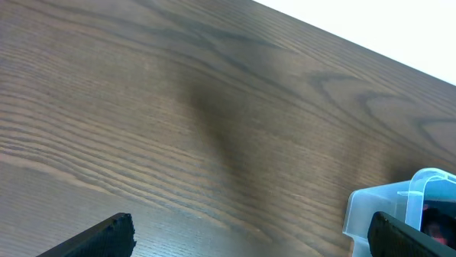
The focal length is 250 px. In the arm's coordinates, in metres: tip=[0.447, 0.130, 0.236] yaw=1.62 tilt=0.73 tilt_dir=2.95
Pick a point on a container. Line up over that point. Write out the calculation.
Container: at (431, 177)
Going straight down, the gripper lands at: (205, 207)
Error right in the picture ≈ 0.211 m
Error up in the picture ≈ 0.034 m
Picture right, in the arm's axes = (cos(yaw), sin(yaw)) = (cos(1.62), sin(1.62)) = (-0.049, 0.999)
Picture up, in the arm's axes = (-sin(yaw), cos(yaw)) = (-0.999, -0.049)
Move = error right × picture right + error up × picture up = 0.211 × (-0.049, 0.999) + 0.034 × (-0.999, -0.049) = (-0.044, 0.209) m
Target = tip + move = (0.447, 0.130) + (-0.044, 0.209) = (0.403, 0.339) m
Length of the move = √((-0.044)² + 0.209²) = 0.214 m
Lined up before moving (within 0.02 m)? 0.214 ≥ 0.02, so no
